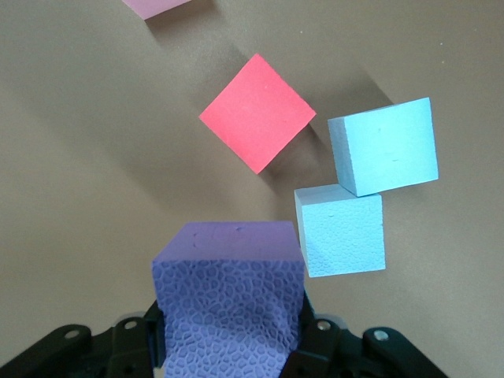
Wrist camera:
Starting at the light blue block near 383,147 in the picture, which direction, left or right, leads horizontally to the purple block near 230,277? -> Left.
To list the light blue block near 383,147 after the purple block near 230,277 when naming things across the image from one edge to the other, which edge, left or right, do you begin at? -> Left.
